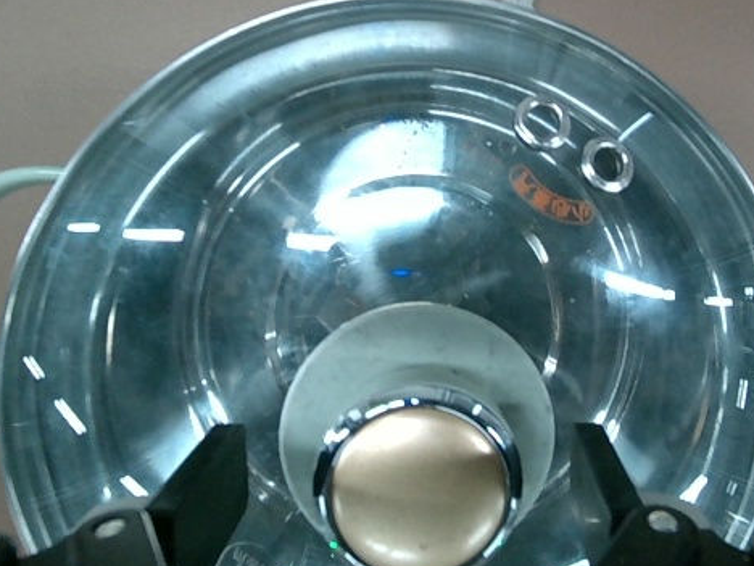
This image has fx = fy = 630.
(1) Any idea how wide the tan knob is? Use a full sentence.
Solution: The span of the tan knob from edge to edge is 3.9 centimeters.
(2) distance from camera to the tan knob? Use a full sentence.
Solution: The distance from the camera to the tan knob comes out to 13.7 centimeters.
